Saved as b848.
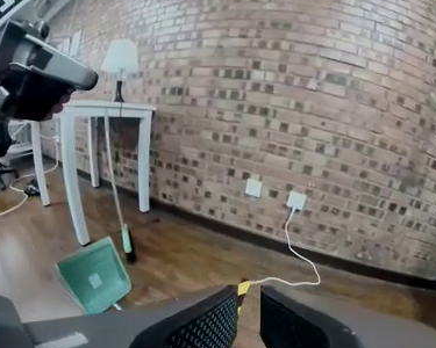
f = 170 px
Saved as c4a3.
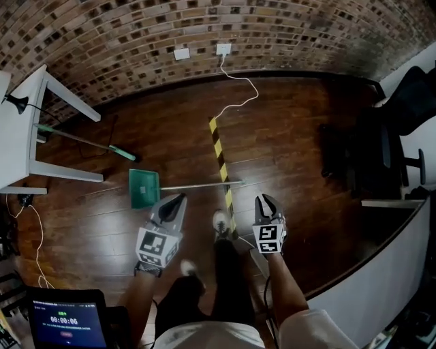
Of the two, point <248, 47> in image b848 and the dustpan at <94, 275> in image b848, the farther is point <248, 47> in image b848.
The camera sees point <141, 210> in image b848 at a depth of 130.3 cm.
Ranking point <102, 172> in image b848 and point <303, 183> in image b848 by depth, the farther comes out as point <102, 172> in image b848.
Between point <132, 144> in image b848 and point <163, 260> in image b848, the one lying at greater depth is point <132, 144> in image b848.
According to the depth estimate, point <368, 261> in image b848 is 74.1 cm from the camera.
